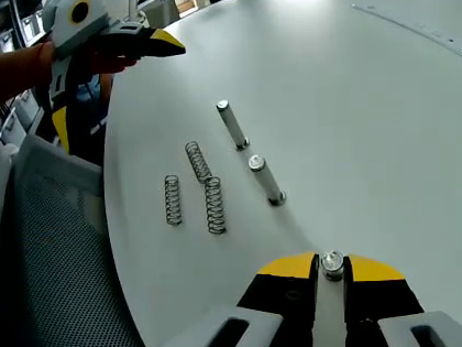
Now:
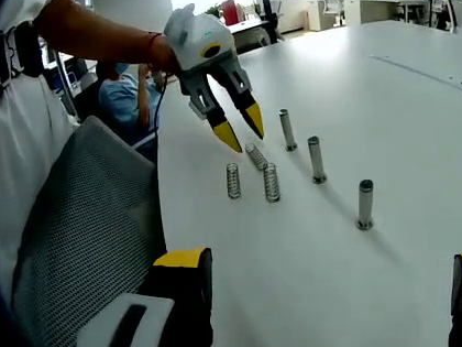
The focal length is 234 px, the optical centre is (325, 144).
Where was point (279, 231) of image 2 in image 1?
[228, 276]
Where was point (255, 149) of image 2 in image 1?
[197, 150]
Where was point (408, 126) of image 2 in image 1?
[398, 110]
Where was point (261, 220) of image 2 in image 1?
[206, 258]
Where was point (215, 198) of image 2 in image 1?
[156, 221]
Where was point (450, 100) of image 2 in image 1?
[451, 73]
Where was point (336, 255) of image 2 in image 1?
hidden
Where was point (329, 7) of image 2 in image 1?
out of view
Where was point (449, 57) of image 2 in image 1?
[446, 13]
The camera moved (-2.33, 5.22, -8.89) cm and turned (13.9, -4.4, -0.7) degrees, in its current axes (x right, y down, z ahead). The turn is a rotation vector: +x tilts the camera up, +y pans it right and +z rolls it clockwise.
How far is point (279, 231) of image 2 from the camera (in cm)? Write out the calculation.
In image 1: (228, 276)
Lens distortion: too large to triangulate
Depth by eye ≈ 21.9 cm
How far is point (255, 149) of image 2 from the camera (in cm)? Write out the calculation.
In image 1: (197, 150)
Lens distortion: too large to triangulate
Depth by eye ≈ 31.8 cm
